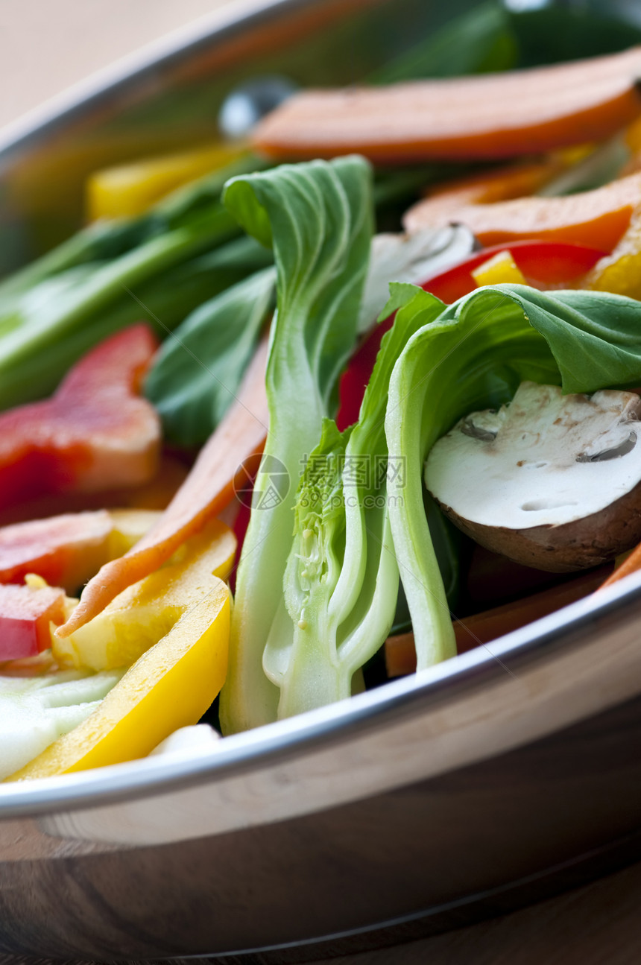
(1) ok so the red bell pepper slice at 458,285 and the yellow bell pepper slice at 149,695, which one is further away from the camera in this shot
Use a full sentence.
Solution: Of the red bell pepper slice at 458,285 and the yellow bell pepper slice at 149,695, the camera is farther from the red bell pepper slice.
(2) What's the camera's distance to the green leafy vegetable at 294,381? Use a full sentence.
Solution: In this image, the depth of the green leafy vegetable at 294,381 is roughly 33.3 cm.
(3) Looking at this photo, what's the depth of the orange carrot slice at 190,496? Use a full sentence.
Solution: The range from the camera to the orange carrot slice at 190,496 is 34.3 cm.
